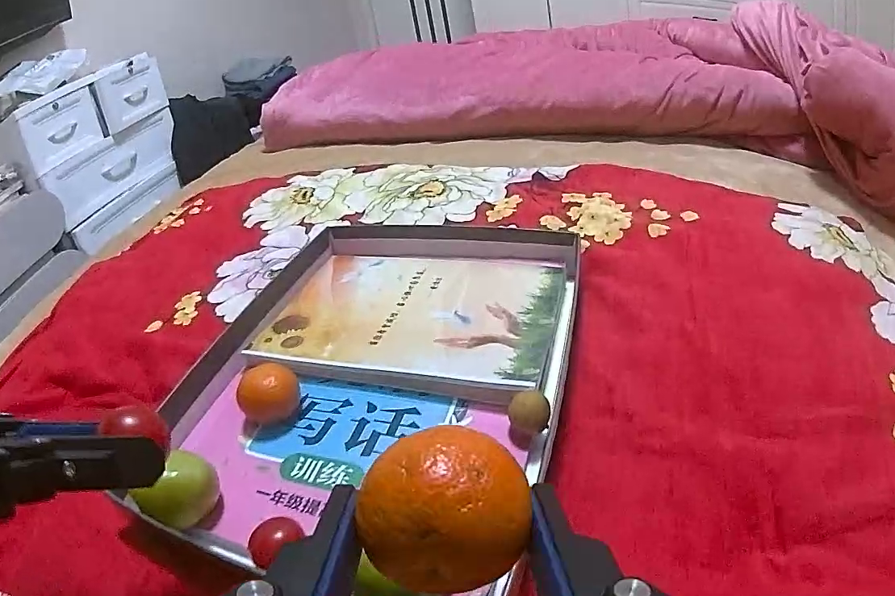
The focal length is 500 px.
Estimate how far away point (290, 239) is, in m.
0.471
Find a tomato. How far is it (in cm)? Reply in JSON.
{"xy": [135, 418], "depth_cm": 16.0}
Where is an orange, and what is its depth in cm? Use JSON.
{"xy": [444, 502], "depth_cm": 9.8}
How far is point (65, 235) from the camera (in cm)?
106.7
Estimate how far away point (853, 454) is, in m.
0.198
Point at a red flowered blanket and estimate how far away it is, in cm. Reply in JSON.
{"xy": [775, 430], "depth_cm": 22.5}
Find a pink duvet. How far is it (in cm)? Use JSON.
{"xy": [749, 80], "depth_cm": 53.4}
